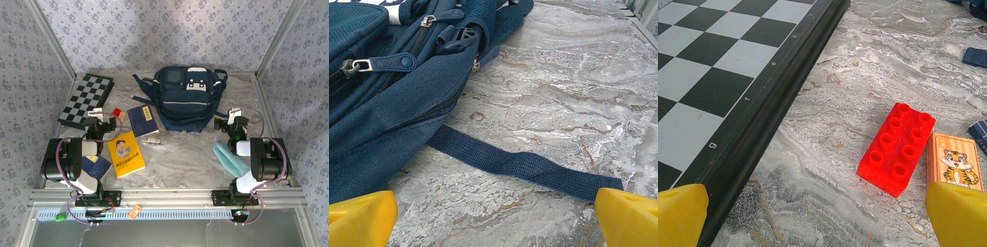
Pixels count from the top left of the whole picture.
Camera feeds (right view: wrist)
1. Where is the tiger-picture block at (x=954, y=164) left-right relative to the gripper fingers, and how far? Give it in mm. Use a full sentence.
For the fingers to line up with the tiger-picture block at (x=954, y=164), the hand should shift 94 mm right.
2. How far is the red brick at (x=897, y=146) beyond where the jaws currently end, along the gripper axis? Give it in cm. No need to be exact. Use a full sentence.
In the pointing direction, the distance still to close between the jaws and the red brick at (x=897, y=146) is 6 cm.
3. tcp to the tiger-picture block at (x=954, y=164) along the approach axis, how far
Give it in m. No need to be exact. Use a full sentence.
The fingertips would draw even with the tiger-picture block at (x=954, y=164) after a forward move of 0.05 m.
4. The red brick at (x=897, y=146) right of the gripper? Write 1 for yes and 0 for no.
1
